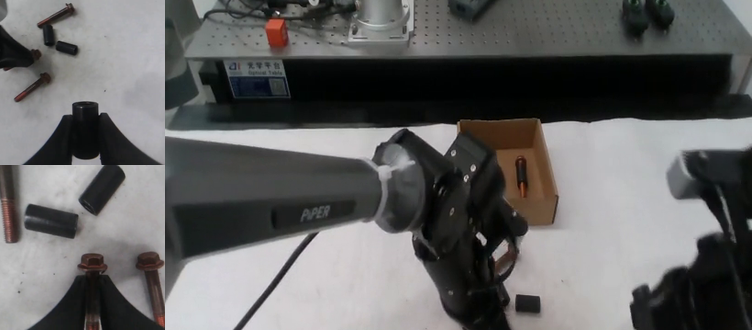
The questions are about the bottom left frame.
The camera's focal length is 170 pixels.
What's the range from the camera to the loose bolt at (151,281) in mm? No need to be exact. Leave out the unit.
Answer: 130
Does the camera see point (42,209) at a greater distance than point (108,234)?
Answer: no
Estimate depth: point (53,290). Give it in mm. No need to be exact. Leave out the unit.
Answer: 141
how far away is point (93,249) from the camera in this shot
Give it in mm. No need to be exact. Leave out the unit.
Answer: 140
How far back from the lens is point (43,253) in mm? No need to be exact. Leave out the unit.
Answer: 138
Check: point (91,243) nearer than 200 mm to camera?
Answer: yes
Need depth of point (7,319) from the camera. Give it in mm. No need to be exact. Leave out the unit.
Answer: 141
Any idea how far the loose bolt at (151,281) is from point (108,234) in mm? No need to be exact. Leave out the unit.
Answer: 50
